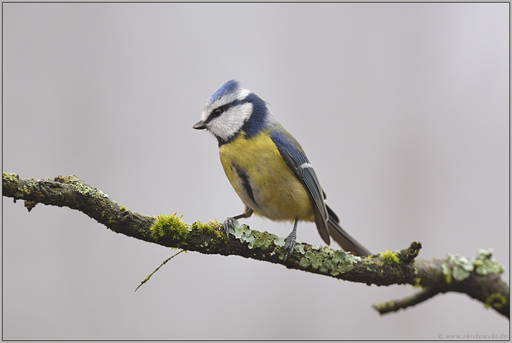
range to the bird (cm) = 18.6
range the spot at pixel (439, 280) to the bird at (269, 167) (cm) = 10.2
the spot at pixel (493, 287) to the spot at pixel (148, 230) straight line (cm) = 16.6
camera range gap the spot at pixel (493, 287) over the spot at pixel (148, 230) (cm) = 4.3
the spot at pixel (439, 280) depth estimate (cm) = 19.4
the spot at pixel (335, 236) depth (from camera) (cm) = 22.2
